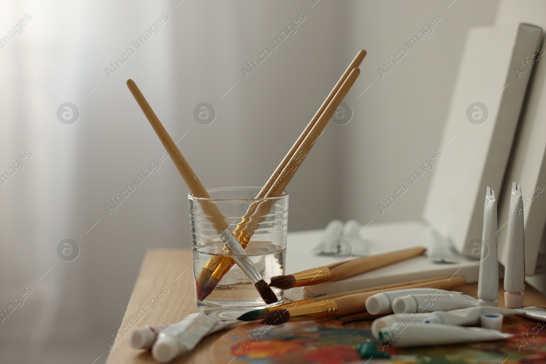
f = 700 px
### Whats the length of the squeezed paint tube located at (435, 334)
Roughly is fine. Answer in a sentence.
The length of the squeezed paint tube located at (435, 334) is about 8 cm.

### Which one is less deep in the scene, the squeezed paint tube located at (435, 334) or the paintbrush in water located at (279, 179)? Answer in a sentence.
Between the squeezed paint tube located at (435, 334) and the paintbrush in water located at (279, 179), the one closer to the camera is the squeezed paint tube.

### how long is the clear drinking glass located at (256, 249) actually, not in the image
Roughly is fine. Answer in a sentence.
The actual length of the clear drinking glass located at (256, 249) is close to 9 cm.

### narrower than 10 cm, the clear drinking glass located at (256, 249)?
yes

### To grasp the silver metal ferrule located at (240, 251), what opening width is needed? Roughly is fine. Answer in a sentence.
Width-wise, the silver metal ferrule located at (240, 251) comes in at 1 cm.

